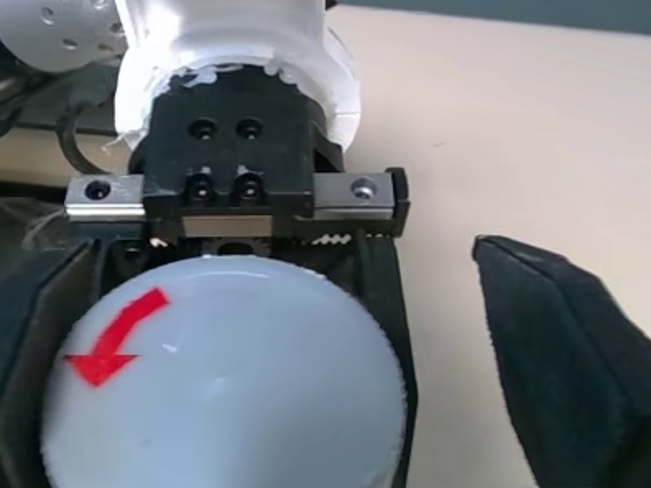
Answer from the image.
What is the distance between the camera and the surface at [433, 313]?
0.388 metres.
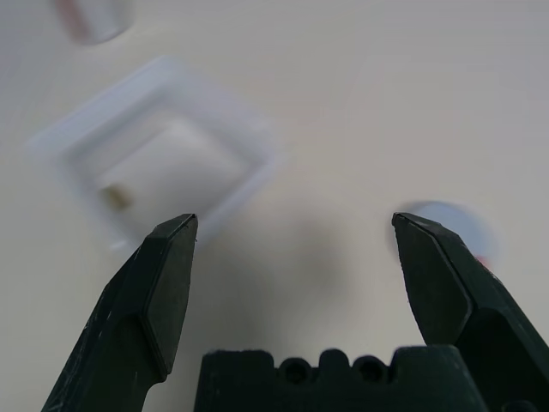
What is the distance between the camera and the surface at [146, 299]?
0.079 metres.
